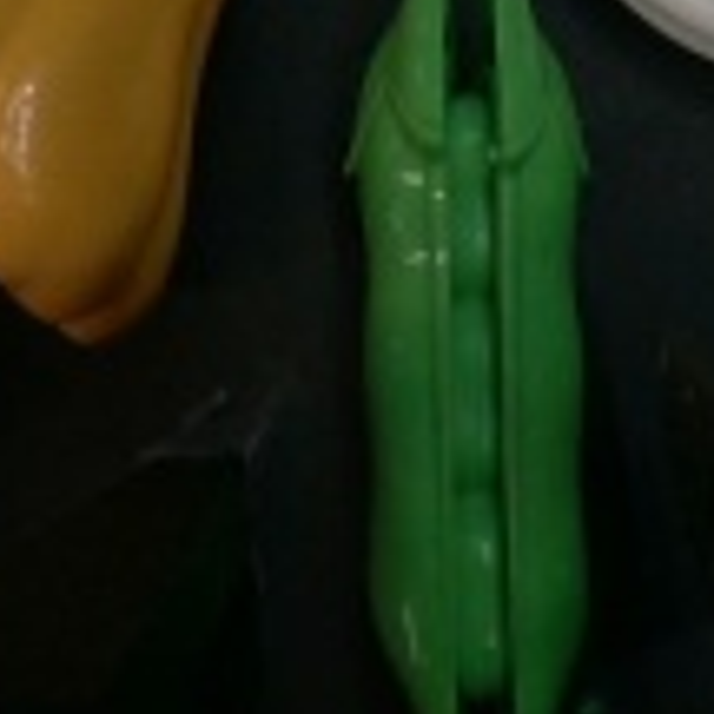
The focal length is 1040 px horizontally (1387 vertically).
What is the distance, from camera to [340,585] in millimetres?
182

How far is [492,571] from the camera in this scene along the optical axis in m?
0.15

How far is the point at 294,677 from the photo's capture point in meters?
0.18

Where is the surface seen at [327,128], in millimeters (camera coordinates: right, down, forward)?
(-5, -30, 183)

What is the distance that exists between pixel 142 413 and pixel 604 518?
0.269 ft

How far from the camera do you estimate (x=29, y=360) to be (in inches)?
7.46

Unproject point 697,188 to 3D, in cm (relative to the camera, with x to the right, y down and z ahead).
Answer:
(6.0, -2.2, 17.7)

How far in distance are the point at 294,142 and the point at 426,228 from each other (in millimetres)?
39

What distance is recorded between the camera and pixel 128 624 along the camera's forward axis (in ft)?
0.28

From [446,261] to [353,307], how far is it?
3.2 centimetres

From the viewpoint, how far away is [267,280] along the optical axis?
0.18 meters

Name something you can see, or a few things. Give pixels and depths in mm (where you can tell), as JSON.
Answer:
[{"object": "yellow pepper", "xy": [36, 42]}, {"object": "pea", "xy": [466, 393], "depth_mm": 155}]

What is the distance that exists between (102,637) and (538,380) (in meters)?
0.09

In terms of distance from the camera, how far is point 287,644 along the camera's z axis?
0.18 meters

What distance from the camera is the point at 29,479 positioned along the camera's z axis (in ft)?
0.62
